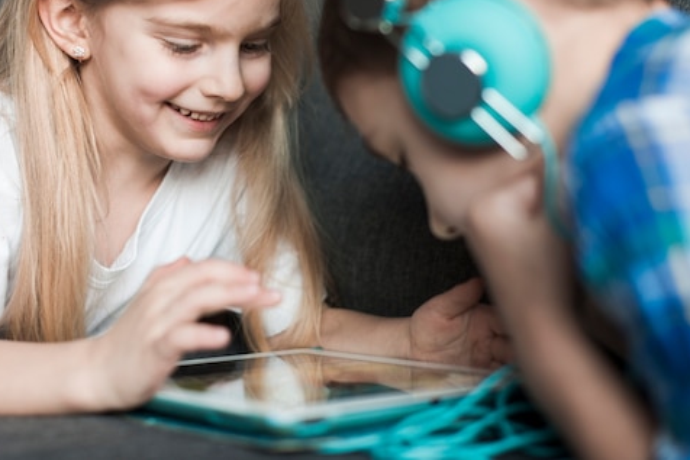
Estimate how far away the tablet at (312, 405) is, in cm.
90.1
